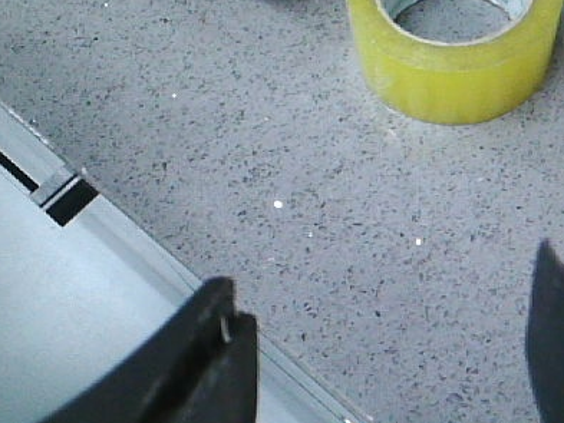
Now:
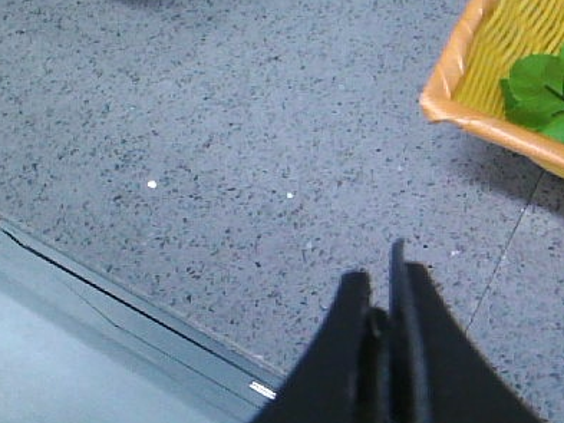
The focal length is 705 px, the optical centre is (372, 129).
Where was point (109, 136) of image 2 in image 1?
[241, 146]
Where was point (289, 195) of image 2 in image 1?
[417, 242]
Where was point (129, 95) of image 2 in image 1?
[265, 104]
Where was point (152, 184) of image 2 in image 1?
[278, 204]
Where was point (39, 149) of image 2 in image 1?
[170, 148]
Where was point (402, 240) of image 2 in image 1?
hidden
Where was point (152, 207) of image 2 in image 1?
[276, 229]
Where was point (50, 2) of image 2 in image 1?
out of view
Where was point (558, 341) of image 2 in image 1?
out of view
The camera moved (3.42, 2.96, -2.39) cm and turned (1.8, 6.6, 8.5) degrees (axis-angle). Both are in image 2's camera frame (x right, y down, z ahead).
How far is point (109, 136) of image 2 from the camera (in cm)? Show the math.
Match in image 1: (241, 146)
Lens distortion: small
Corrected for the turn = (241, 146) rotated by (-1.8, -6.6, -8.5) degrees = (161, 195)
Disparity in y = 195 - 136 = 59 px
Pixels from centre = 195 - 129 = 66 px
Depth = (focal length · move down - pixels from centre · move ahead) / disparity = (705 · 2.96 - 66 · (-2.39)) / 59 = (2086.8 - (-157.74)) / 59 = 2244.54 / 59 = 38.0 cm
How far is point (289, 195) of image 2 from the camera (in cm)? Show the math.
Match in image 1: (417, 242)
Lens distortion: small
Corrected for the turn = (417, 242) rotated by (-1.8, -6.6, -8.5) degrees = (354, 263)
Disparity in y = 263 - 195 = 68 px
Pixels from centre = 263 - 129 = 134 px
Depth = (focal length · move down - pixels from centre · move ahead) / disparity = (705 · 2.96 - 134 · (-2.39)) / 68 = (2086.8 - (-320.26)) / 68 = 2407.06 / 68 = 35.4 cm
